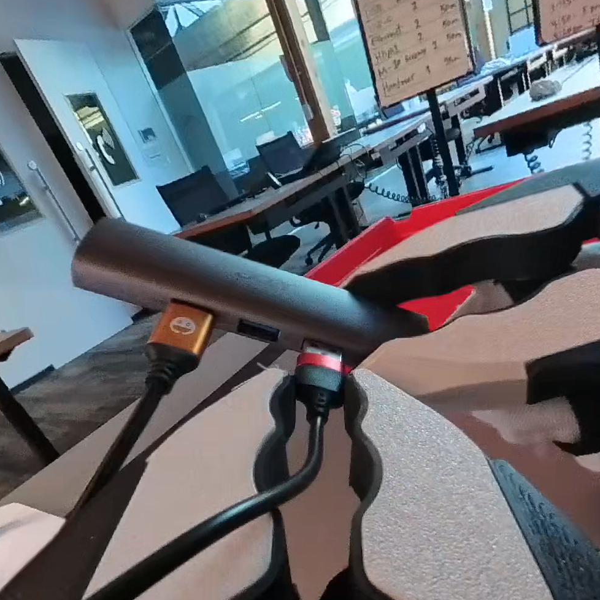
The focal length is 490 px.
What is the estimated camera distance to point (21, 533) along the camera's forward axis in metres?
0.422

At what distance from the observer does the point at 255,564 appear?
2.62 inches

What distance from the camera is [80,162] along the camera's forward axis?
4.859m

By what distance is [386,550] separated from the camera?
6.8cm

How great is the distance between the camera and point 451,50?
1389 mm

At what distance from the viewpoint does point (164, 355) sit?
0.129m
